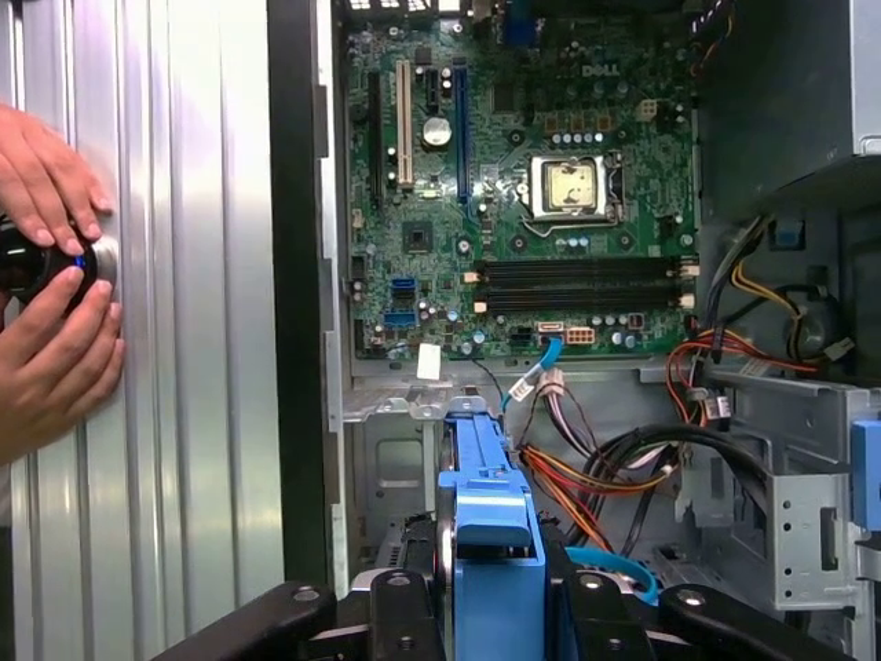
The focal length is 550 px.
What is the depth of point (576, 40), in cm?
38.9
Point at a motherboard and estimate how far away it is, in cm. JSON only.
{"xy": [521, 157], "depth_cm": 39.2}
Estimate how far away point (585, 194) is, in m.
0.39
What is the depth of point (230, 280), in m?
0.42
